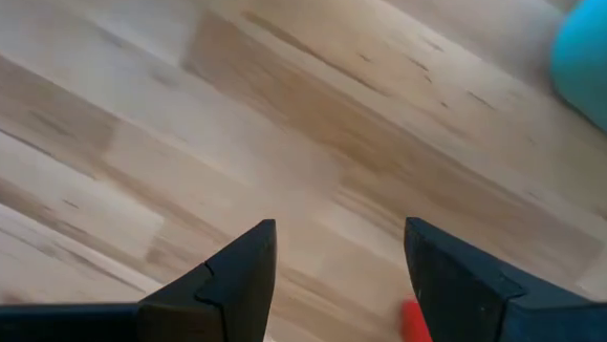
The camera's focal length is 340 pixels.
### Could you estimate how far the point at x=7, y=107 is from the camera (meters)?
About 0.214 m.

### The point at x=232, y=254 is less than 0.03 m from camera, true? Answer yes or no.
No.

### Let me know the depth of the point at x=250, y=263. (Unit: meters)
About 0.075 m.

### Depth check: which is nearer the camera, the point at x=520, y=305 or the point at x=71, y=248?
The point at x=520, y=305.

### How far away does the point at x=138, y=87 sit from the point where this was shot (meters)?
About 0.208 m.

### Calculate the distance from the point at x=520, y=305 to the point at x=7, y=107. (Unit: meters)
About 0.279 m.

### If I'm looking through this camera, how far away is the point at x=183, y=109 (meters)?
About 0.209 m.

